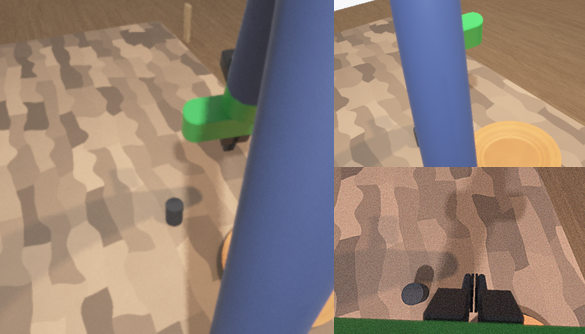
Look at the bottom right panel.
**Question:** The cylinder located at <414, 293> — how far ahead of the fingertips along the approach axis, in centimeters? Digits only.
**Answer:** 10.0

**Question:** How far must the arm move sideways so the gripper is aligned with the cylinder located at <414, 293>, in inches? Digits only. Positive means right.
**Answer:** -3.7

